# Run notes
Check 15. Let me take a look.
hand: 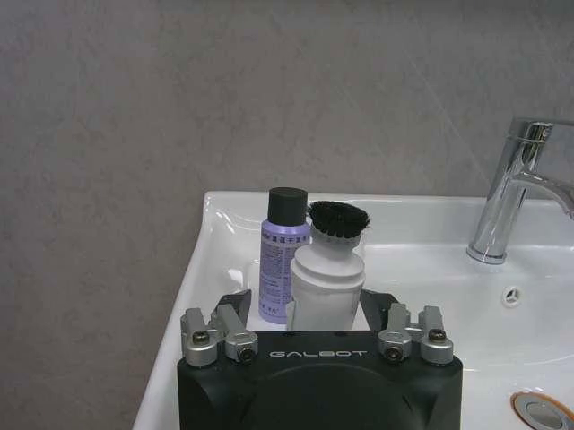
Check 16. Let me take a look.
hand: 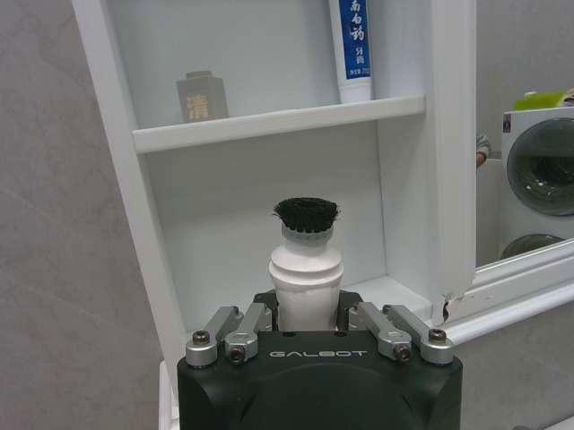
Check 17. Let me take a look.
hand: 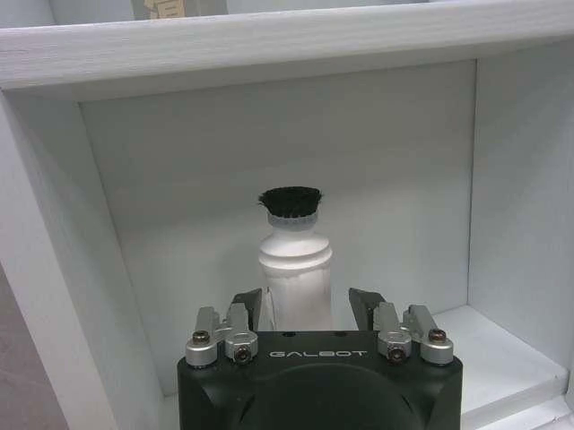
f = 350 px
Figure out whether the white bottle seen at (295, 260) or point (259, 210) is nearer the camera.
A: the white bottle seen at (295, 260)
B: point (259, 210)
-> A
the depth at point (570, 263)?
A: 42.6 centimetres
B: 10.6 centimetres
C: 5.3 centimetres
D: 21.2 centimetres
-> D
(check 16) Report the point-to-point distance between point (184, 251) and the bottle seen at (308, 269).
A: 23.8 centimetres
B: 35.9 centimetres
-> A
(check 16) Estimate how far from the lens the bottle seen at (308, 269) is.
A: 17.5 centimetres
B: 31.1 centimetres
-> A
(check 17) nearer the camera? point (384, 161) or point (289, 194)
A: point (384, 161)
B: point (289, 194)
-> B
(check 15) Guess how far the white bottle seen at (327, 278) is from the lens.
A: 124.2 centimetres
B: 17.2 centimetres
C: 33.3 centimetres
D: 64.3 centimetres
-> B
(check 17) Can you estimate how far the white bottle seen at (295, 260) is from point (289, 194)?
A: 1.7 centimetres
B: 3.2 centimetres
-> B
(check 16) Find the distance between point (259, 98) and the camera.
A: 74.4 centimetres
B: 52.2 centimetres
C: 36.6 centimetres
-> C
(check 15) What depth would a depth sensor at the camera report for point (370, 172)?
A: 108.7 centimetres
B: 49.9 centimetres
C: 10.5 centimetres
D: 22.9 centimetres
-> B
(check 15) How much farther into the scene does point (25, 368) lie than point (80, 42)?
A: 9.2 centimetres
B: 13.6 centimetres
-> B
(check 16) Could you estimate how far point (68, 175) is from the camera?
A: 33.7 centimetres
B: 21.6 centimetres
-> A
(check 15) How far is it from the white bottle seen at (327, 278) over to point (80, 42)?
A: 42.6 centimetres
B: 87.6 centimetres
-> A
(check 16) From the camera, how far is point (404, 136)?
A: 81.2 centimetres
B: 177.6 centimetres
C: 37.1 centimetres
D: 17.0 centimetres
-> C
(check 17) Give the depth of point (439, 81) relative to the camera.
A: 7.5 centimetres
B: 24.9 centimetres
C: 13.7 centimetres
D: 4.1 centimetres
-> B
